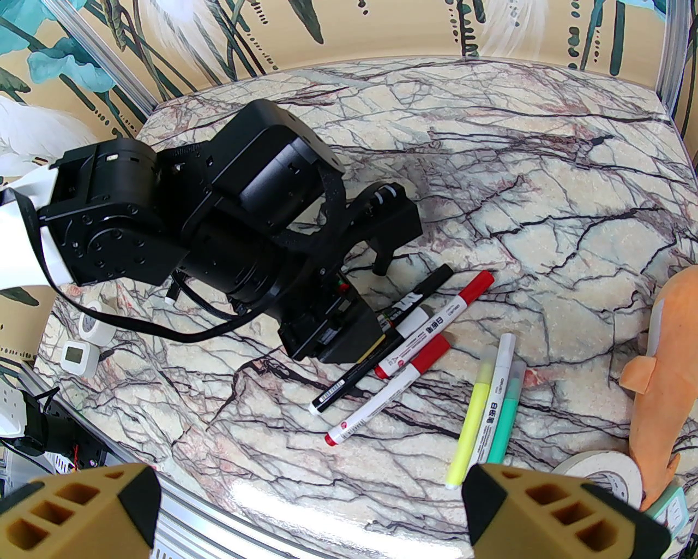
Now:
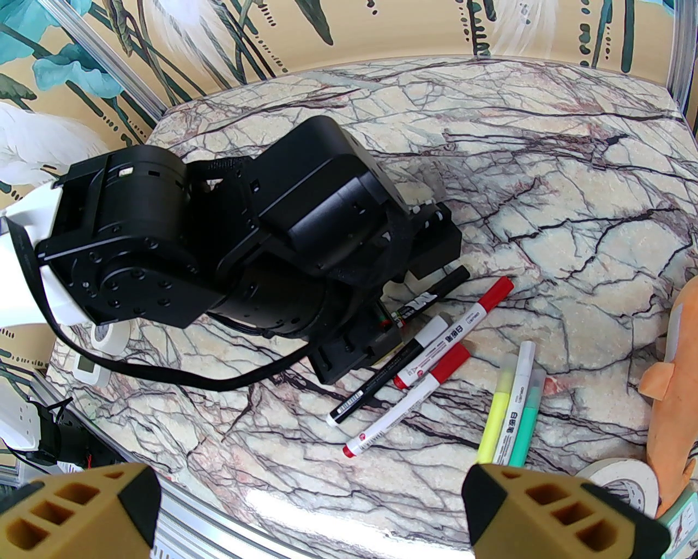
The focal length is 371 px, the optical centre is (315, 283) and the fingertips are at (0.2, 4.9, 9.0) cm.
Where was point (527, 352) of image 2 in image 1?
[507, 345]
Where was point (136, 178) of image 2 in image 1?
[120, 162]
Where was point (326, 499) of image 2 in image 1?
[308, 488]
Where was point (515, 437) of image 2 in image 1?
[495, 428]
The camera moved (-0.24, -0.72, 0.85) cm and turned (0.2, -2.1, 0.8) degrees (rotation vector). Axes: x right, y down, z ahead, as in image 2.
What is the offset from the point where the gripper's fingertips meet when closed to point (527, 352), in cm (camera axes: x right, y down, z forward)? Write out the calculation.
Same point in image 1: (507, 345)
Lens distortion: small
With the camera's turn undone = (507, 345) rotated by (-0.2, 2.1, -0.8) degrees = (526, 345)
Parallax in y = 345 - 352 = -7 px, too small to triangulate
Depth: about 27.5 cm
Right of the camera: about 18.4 cm
Down from the camera: about 6.1 cm
Offset = (right, down, depth) - fingertips = (18.4, 6.1, 27.5) - (0.2, 4.9, 9.0) = (18.2, 1.2, 18.5) cm
Between the fingers? no
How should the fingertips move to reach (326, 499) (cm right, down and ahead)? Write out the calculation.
Same point in image 1: (308, 488)
Lens distortion: small
With the camera's turn undone = (308, 488) rotated by (-0.2, 2.1, -0.8) degrees = (324, 490)
Parallax in y = 490 - 499 = -9 px, too small to triangulate
Depth: about 30.6 cm
Right of the camera: about 1.1 cm
Down from the camera: about 20.7 cm
Offset = (right, down, depth) - fingertips = (1.1, 20.7, 30.6) - (0.2, 4.9, 9.0) = (0.9, 15.8, 21.6) cm
Between the fingers? no
